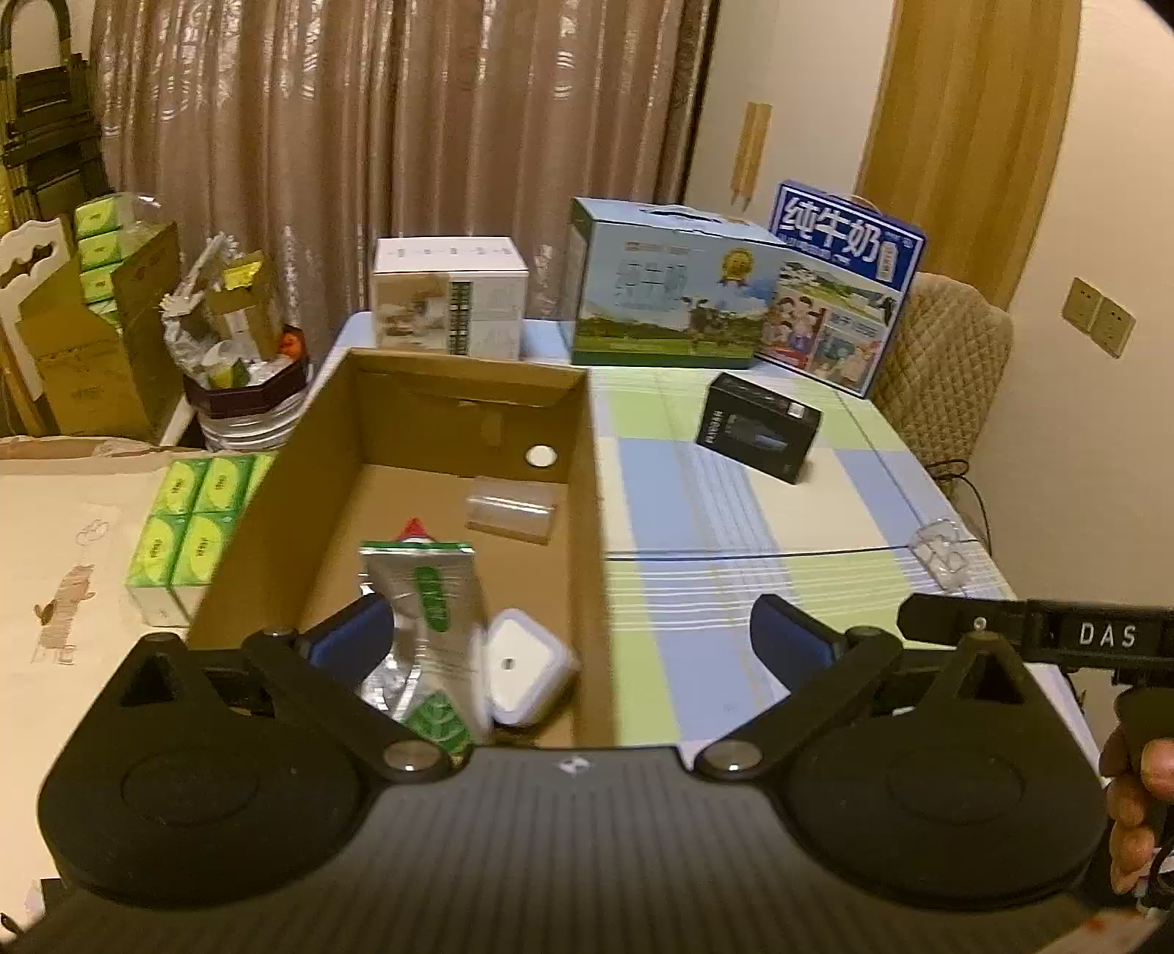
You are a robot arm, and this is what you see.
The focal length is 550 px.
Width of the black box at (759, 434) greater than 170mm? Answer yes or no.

no

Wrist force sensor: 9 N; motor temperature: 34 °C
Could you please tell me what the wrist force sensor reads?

The wrist force sensor reads 9 N.

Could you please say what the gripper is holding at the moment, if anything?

Nothing

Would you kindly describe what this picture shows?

A gripper with two open jaws faces a table with a checked cloth, an open cardboard box containing a few items, and several other cartons in front of a shiny brownish curtain.

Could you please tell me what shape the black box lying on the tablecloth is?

Rectangular

